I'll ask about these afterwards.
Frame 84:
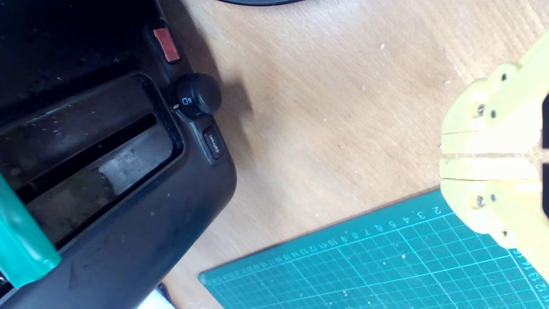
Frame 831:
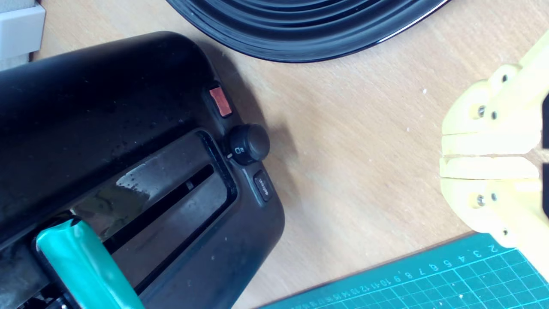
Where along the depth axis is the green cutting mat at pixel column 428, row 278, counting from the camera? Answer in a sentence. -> In this image, the depth of the green cutting mat at pixel column 428, row 278 is roughly 371 mm.
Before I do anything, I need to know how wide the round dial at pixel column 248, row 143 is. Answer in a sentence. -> Edge to edge, the round dial at pixel column 248, row 143 spans 46 mm.
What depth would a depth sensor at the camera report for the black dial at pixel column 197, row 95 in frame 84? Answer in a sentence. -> The photo places the black dial at pixel column 197, row 95 in frame 84 at a depth of 295 mm.
